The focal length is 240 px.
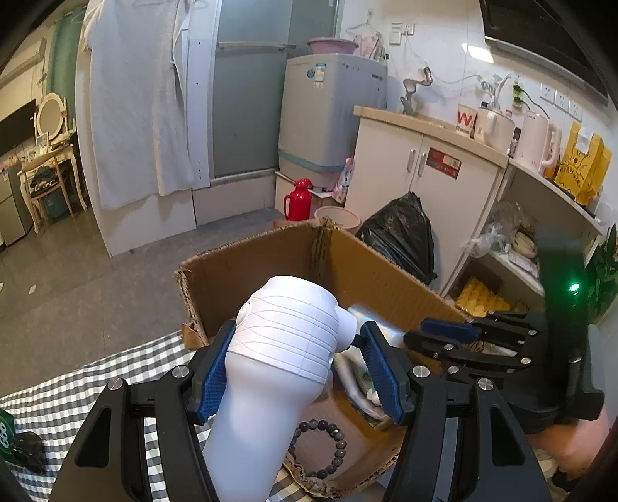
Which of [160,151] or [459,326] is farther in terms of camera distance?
[160,151]

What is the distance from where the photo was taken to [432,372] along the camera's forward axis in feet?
0.234

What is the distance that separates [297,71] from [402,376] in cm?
143.9

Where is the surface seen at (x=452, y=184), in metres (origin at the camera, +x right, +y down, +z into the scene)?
(0.576, -0.305, 0.727)

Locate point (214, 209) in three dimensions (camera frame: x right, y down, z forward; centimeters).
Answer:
(-54.4, -35.4, 143.6)

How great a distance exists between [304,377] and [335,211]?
3.950 feet

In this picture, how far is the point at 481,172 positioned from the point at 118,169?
1.561 meters

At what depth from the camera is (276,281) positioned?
3.67 inches

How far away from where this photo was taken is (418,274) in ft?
2.740

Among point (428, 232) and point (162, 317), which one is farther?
point (162, 317)

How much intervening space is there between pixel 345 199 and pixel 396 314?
1048 mm

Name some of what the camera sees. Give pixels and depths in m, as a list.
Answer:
- white cup (466, 120): 0.599 m

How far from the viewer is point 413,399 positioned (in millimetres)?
64

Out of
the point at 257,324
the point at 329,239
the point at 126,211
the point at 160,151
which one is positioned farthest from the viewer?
the point at 126,211

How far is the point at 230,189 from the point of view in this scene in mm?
1418

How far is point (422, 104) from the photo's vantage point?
3.204 feet

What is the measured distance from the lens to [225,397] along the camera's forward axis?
0.075 m

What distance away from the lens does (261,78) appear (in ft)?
3.519
